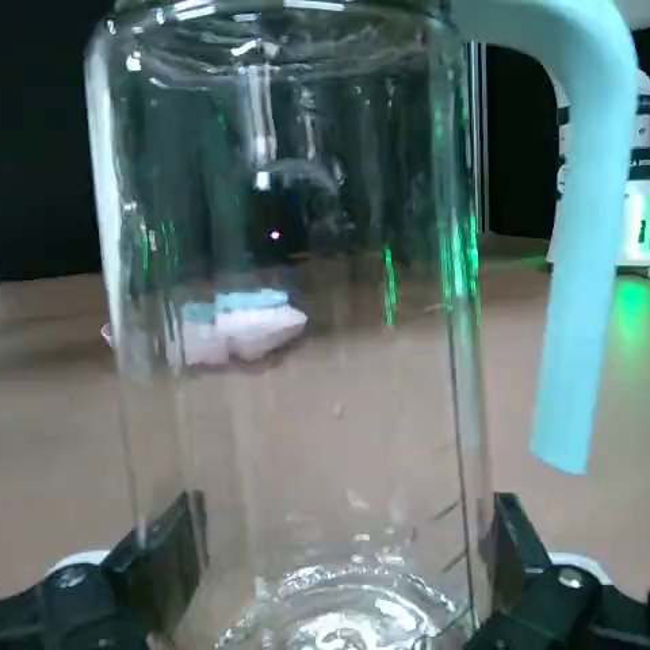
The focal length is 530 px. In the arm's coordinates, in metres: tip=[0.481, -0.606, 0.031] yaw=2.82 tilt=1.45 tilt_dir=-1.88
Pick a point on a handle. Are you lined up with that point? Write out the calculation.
Handle: pixel (578, 39)
Going straight down, the gripper lands at: (355, 597)
Offset right in the image ≈ 0.060 m
Offset up in the image ≈ -0.024 m (measured in the arm's xy plane; from this camera angle, the point appears above the landing spot)
Image right, in the arm's axes = (cos(yaw), sin(yaw)) = (cos(2.82), sin(2.82)) = (-0.949, 0.316)
Image up, in the arm's axes = (-sin(yaw), cos(yaw)) = (-0.316, -0.949)
Move = offset right * image right + offset up * image up = 0.060 * (-0.949, 0.316) + (-0.024) * (-0.316, -0.949) = (-0.049, 0.042) m
New position = tip + move = (0.481, -0.606) + (-0.049, 0.042) = (0.432, -0.564) m
Distance to move = sqrt((-0.049)^2 + 0.042^2) = 0.065 m
Lined up (within 0.02 m)? 0.065 >= 0.02, so no
